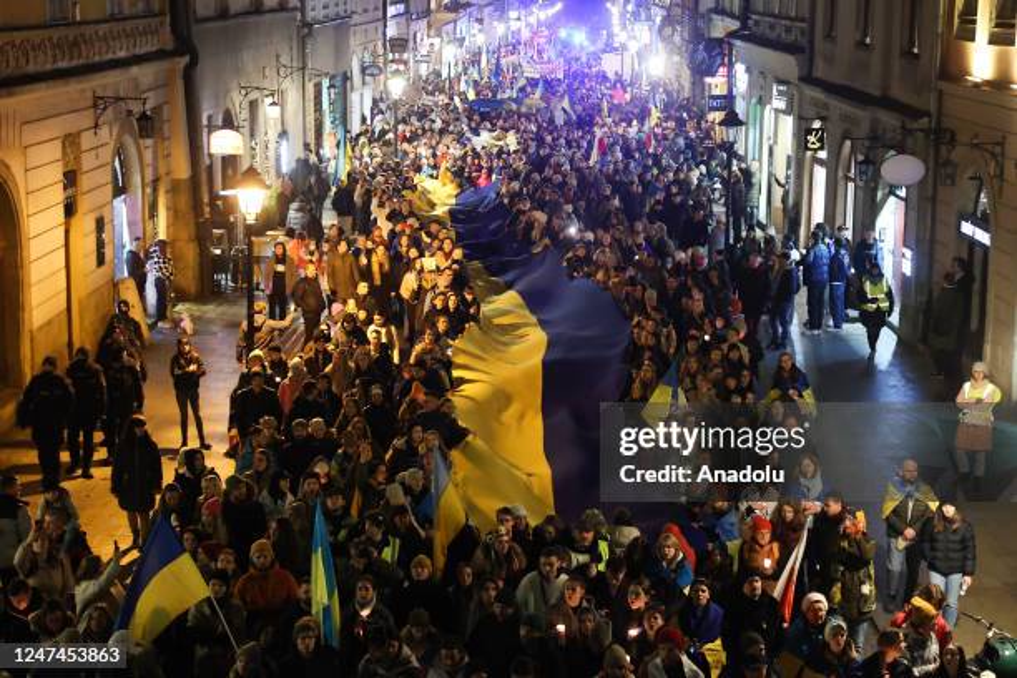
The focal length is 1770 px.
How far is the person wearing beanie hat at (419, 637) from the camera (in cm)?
1101.6
